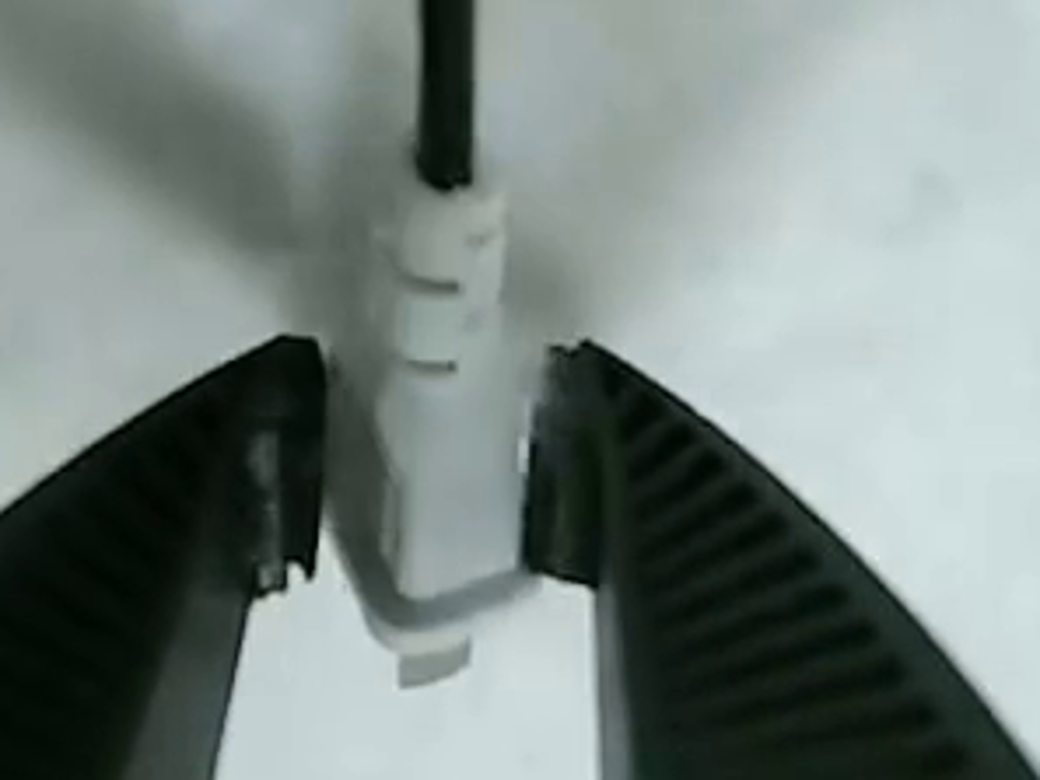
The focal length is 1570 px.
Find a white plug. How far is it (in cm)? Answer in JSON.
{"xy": [428, 445], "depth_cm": 12.1}
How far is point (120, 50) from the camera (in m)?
0.116
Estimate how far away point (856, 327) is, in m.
0.122
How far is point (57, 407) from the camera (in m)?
0.145
